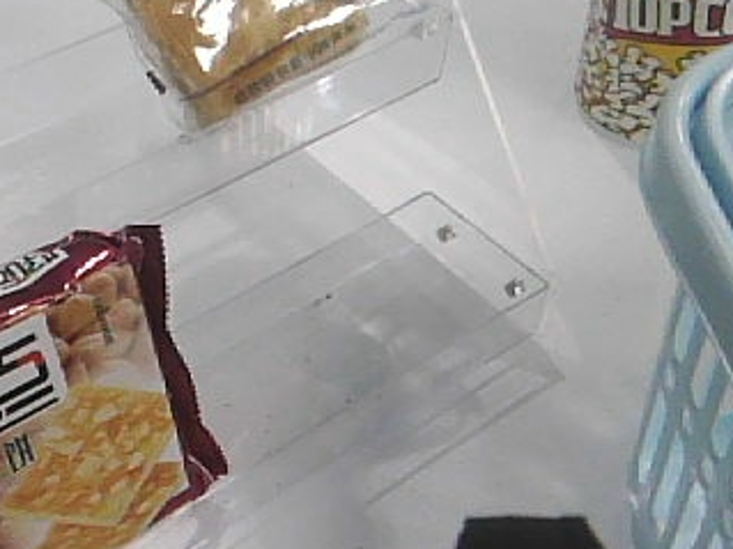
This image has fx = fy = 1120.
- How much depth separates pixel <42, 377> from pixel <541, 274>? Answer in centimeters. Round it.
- 20 centimeters.
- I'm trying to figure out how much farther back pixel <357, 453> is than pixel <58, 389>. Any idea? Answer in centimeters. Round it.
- 11 centimeters.
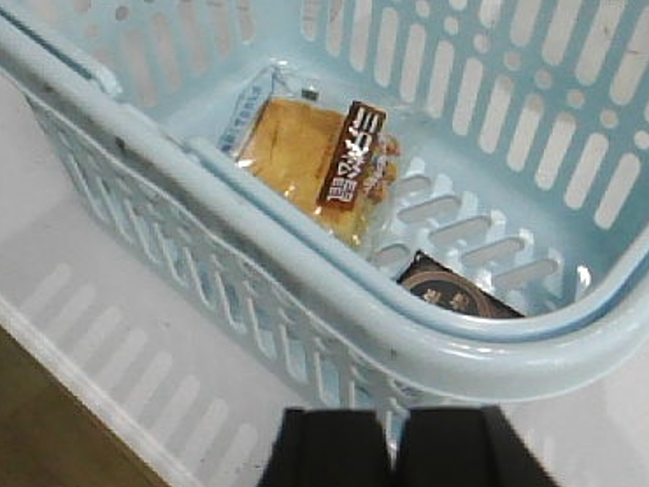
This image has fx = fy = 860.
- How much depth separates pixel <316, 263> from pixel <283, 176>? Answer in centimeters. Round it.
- 20 centimeters.
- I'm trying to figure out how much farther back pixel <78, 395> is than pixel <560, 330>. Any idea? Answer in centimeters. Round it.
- 18 centimeters.
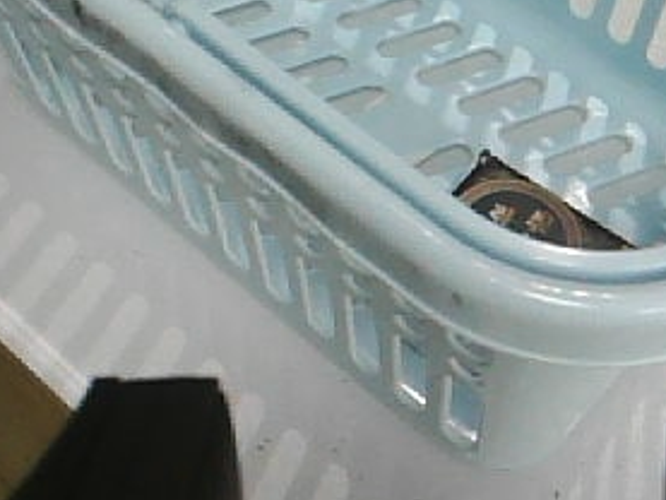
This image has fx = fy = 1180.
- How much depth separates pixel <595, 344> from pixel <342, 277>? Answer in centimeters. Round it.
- 11 centimeters.
